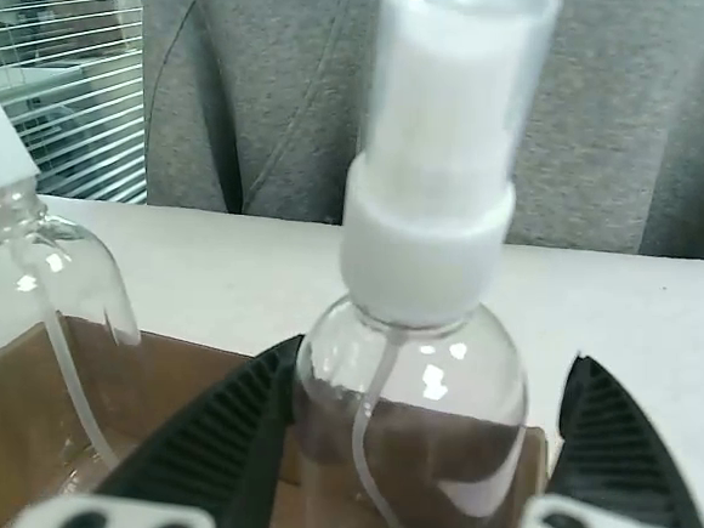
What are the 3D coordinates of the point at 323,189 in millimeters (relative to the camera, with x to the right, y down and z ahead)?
(-25, -64, 472)

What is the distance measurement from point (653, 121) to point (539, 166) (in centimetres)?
7.3

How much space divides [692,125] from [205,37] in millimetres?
355

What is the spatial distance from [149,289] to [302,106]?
0.586ft

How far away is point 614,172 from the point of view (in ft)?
1.203

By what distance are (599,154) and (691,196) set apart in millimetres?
81

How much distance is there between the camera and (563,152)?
36.4 centimetres

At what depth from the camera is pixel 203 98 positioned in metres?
0.467

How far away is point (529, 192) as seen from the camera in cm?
38.4

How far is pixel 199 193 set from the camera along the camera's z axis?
0.512m

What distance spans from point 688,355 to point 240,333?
0.814 feet

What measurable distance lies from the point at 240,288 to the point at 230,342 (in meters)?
0.055

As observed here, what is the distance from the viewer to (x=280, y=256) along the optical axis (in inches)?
15.68

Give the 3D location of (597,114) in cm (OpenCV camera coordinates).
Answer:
(15.6, -9.5, 34.9)

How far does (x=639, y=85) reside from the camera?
0.338 metres

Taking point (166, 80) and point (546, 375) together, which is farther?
point (166, 80)

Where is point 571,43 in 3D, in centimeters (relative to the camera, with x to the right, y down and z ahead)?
(13.1, -13.2, 33.0)

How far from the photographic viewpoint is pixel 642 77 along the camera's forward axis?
1.100 ft

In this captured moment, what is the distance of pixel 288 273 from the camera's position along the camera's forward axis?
1.240 ft

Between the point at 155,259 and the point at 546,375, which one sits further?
the point at 155,259

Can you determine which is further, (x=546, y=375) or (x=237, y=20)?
(x=237, y=20)
